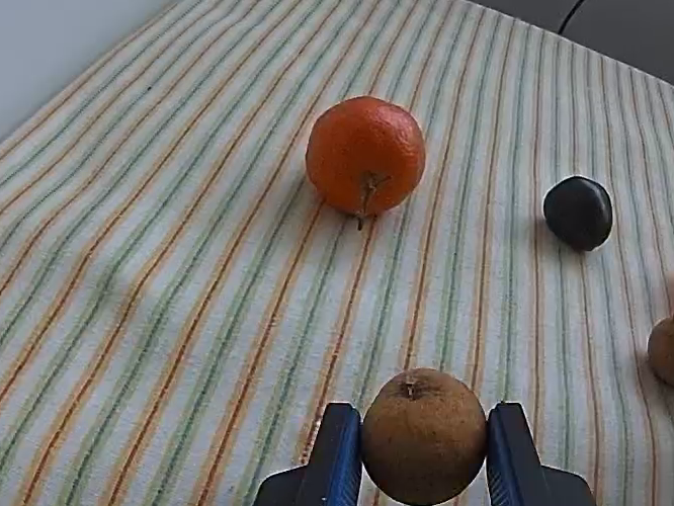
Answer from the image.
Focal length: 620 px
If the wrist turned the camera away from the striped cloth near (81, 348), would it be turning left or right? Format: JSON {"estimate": "right"}
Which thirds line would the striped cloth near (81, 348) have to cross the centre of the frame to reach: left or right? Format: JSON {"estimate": "right"}
